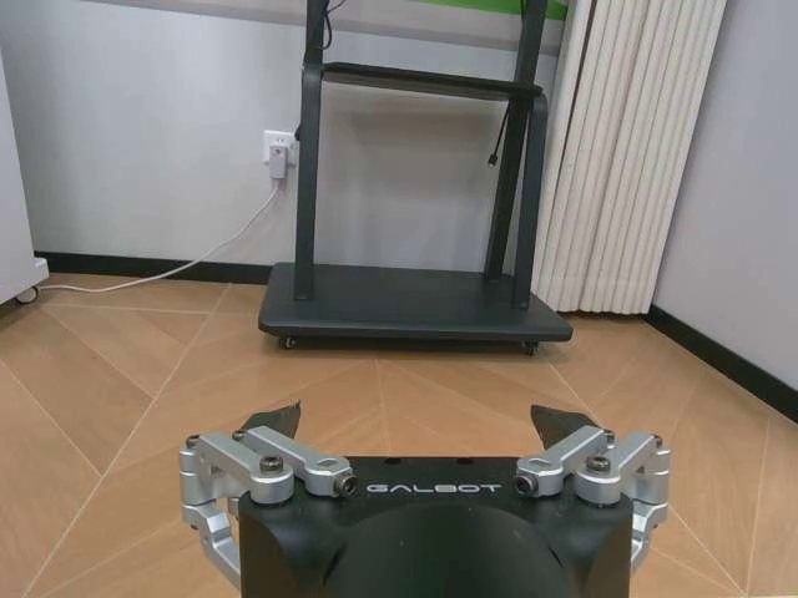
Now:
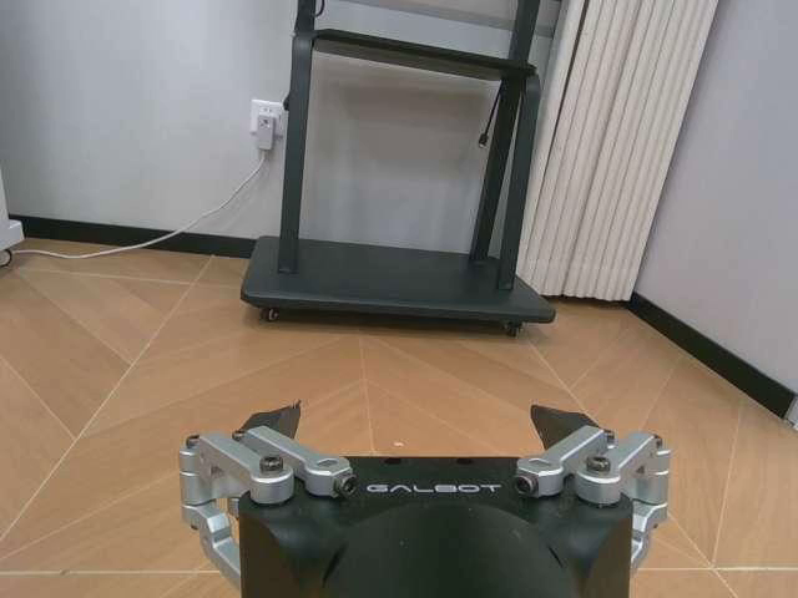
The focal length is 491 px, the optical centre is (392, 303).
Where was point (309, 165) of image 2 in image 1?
[322, 191]
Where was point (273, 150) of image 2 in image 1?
[286, 178]
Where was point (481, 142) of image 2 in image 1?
[491, 162]
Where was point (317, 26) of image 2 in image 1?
[325, 59]
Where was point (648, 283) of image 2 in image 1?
[666, 294]
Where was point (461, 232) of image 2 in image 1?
[475, 251]
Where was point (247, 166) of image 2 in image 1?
[261, 195]
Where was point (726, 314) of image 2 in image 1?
[748, 326]
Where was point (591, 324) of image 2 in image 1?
[610, 339]
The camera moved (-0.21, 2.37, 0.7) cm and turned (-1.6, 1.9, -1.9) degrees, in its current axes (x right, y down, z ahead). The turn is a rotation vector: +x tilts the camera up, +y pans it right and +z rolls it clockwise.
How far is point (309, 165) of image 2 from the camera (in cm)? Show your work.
Same point in image 1: (322, 191)
Lens distortion: small
With the camera's turn undone = (322, 191) rotated by (1.6, -1.9, 1.9) degrees = (309, 173)
Parallax in y = 173 − 165 = 8 px, too small to triangulate
Estimated depth ≈ 135.0 cm
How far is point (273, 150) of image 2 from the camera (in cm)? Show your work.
Same point in image 1: (286, 178)
Lens distortion: small
With the camera's turn undone = (286, 178) rotated by (1.6, -1.9, 1.9) degrees = (272, 158)
Parallax in y = 158 − 150 = 8 px, too small to triangulate
Estimated depth ≈ 132.2 cm
